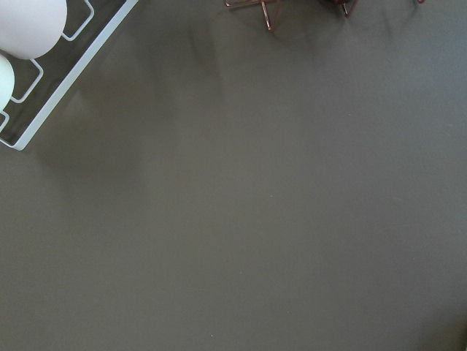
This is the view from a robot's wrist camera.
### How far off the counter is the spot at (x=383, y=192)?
0.0in

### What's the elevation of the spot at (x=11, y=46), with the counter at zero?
3.8in

